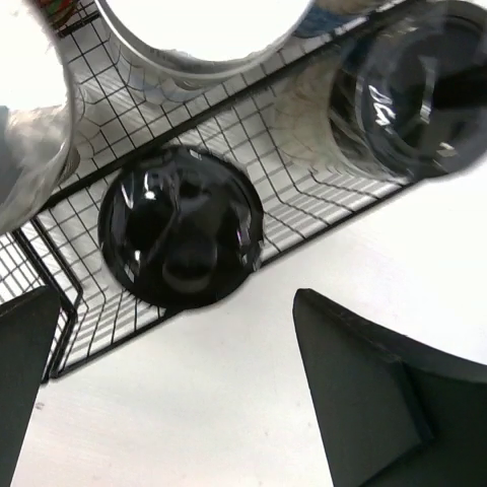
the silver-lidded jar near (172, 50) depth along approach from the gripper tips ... 1.2 centimeters.
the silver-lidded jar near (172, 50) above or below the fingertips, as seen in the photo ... Above.
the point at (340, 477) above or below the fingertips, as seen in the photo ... Below.
